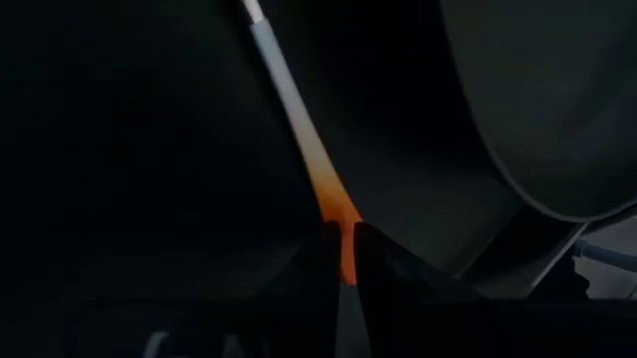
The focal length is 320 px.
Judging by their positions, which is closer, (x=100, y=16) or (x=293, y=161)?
(x=100, y=16)

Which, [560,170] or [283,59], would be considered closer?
[283,59]

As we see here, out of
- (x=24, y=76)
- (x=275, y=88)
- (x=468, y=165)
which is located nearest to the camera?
(x=24, y=76)

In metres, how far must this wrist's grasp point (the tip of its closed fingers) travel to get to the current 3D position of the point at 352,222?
0.010

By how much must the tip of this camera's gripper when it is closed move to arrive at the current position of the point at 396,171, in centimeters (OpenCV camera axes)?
(2.0, -2.3, 1.7)

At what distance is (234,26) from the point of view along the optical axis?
0.274 feet

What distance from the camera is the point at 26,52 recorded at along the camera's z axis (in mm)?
68

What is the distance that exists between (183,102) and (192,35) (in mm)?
17

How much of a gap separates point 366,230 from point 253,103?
0.049 m

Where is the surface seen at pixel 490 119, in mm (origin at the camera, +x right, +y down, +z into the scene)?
(76, -28, 143)

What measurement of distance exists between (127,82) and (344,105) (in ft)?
0.203

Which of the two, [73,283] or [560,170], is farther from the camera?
[560,170]

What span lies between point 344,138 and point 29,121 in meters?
0.082

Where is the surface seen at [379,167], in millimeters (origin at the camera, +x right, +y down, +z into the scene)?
(22, -5, 121)

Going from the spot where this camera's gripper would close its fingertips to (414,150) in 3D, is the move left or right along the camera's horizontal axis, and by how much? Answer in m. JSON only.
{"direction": "right", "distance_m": 0.027}

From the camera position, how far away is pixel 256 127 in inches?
3.71

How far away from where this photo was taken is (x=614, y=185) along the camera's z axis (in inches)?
6.04

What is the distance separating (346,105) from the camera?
10.7 cm

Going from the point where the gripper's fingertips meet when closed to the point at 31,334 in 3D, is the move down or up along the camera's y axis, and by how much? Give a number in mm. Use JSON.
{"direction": "down", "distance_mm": 21}

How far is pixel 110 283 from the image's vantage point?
0.089 meters

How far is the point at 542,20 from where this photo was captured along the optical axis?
0.145 meters

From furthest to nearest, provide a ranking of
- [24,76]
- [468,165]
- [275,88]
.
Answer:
1. [468,165]
2. [275,88]
3. [24,76]

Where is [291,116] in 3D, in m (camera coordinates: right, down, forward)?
(-0.009, -0.019, 0.096)

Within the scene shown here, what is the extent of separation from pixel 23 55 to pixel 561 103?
21.1 cm

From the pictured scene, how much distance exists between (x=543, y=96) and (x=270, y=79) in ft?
0.467

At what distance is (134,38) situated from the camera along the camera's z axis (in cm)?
7.5

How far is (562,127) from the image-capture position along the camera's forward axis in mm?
165
